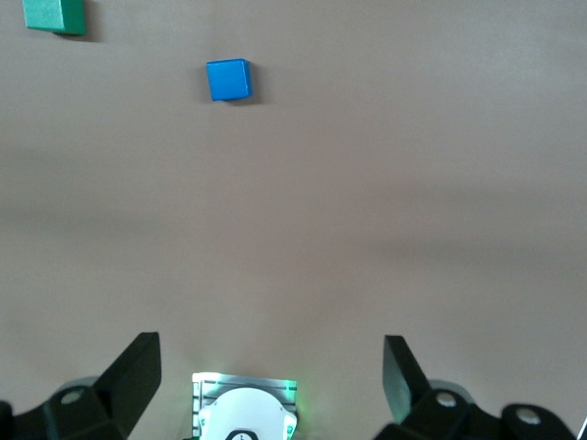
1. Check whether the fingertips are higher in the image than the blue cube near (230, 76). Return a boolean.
False.
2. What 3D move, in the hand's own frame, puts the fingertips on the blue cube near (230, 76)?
Go 3.1 inches to the left, 7.5 inches up and 14.1 inches forward.
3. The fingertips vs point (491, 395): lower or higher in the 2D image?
The fingertips are higher in the 2D image.
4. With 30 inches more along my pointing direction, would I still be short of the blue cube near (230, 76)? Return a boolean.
False
